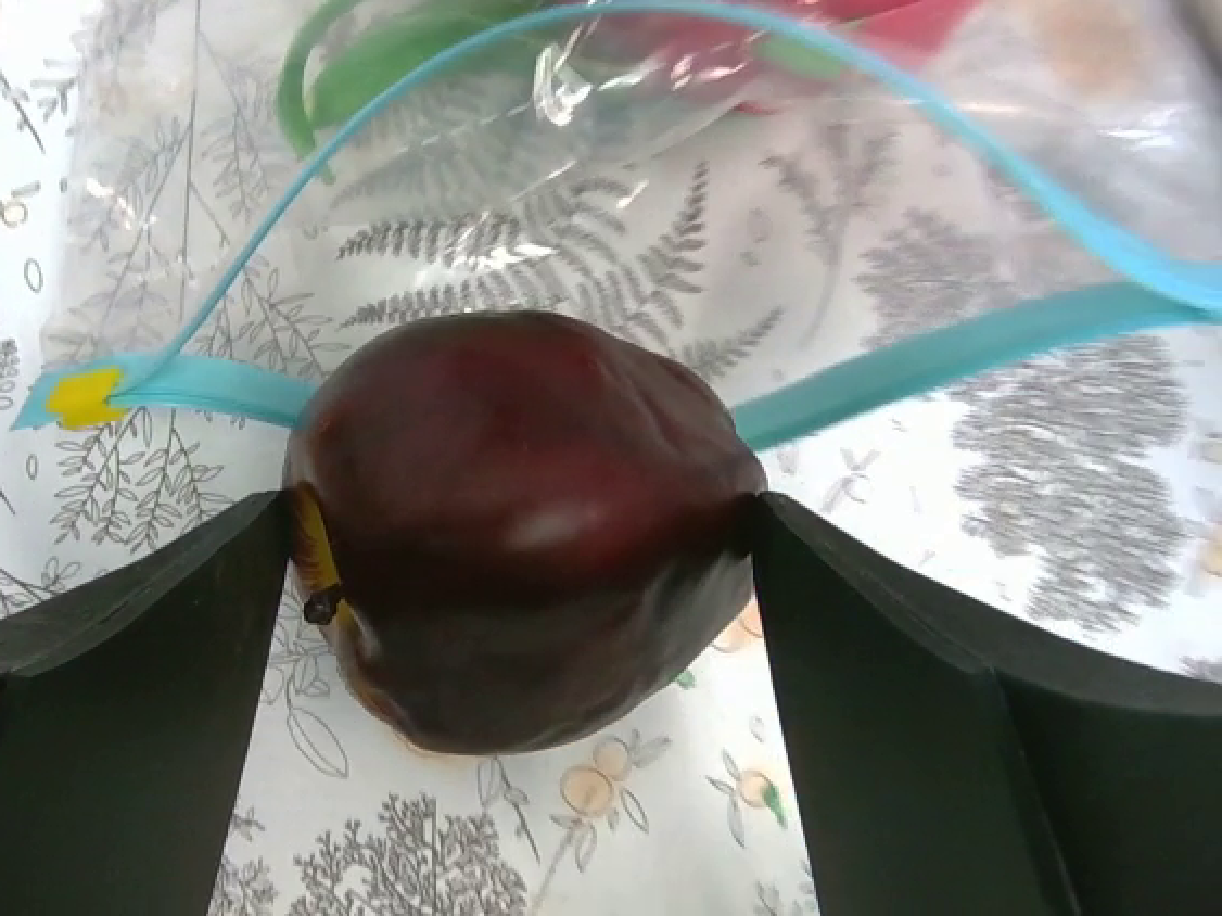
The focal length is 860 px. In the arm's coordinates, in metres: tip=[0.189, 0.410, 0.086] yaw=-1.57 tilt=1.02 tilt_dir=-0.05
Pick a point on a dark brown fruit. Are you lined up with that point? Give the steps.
Dark brown fruit: at (517, 461)
Spot straight below the gripper: (520, 514)
Gap right in the image ≈ -0.002 m
Gap up in the image ≈ 0.007 m
Image right, in the arm's axes = (cos(yaw), sin(yaw)) = (cos(-1.57), sin(-1.57)) = (0.001, -1.000)
Image up, in the arm's axes = (-sin(yaw), cos(yaw)) = (1.000, 0.001)
Move = gap right × image right + gap up × image up = -0.002 × (0.001, -1.000) + 0.007 × (1.000, 0.001) = (0.007, 0.002) m
New position = tip + move = (0.189, 0.410) + (0.007, 0.002) = (0.196, 0.412) m
Distance to move = √(0.007² + 0.002²) = 0.007 m
Lined up (within 0.02 m)? 0.007 < 0.02, so yes
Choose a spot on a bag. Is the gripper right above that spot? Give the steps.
Bag: at (485, 244)
Spot straight below the gripper: (520, 514)
Gap right in the image ≈ -0.006 m
Gap up in the image ≈ 0.070 m
Image right, in the arm's axes = (cos(yaw), sin(yaw)) = (cos(-1.57), sin(-1.57)) = (0.001, -1.000)
Image up, in the arm's axes = (-sin(yaw), cos(yaw)) = (1.000, 0.001)
Move = gap right × image right + gap up × image up = -0.006 × (0.001, -1.000) + 0.070 × (1.000, 0.001) = (0.070, 0.006) m
New position = tip + move = (0.189, 0.410) + (0.070, 0.006) = (0.259, 0.416) m
Distance to move = √(0.070² + 0.006²) = 0.070 m
Lined up (within 0.02 m)? 0.070 ≥ 0.02, so no
